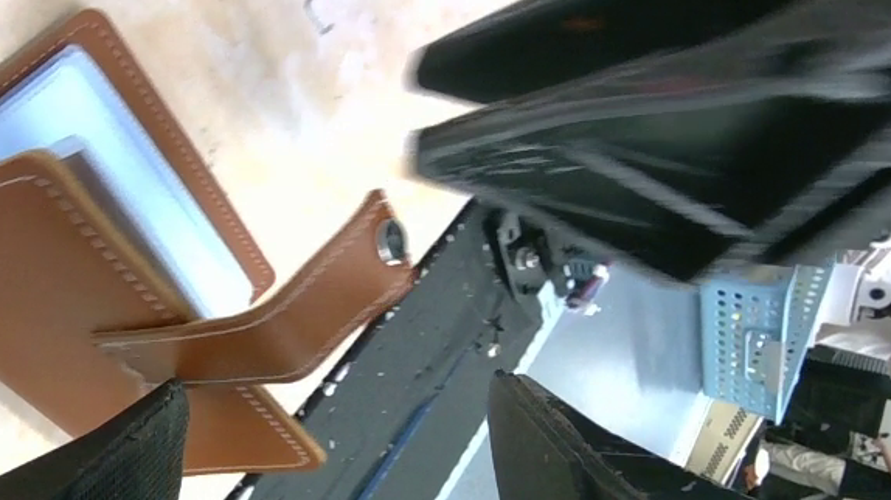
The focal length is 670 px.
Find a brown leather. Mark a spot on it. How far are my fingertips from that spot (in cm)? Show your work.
Where the fingertips would meet: at (349, 392), depth ≈ 14.9 cm
Brown leather: at (267, 343), depth ≈ 12.6 cm
Ahead = object depth - fingertip depth = 12.6 - 14.9 = -2.3 cm
Right of the fingertips ≈ -1.5 cm
Down from the fingertips ≈ -1.2 cm
Distance = √(ahead² + right² + down²) = √((-2.3)² + (-1.5)² + (-1.2)²) = 3.0 cm
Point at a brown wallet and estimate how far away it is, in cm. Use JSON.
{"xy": [2, 253], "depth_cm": 13.0}
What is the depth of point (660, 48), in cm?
16.9
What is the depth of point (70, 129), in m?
0.168
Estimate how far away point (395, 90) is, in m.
0.280
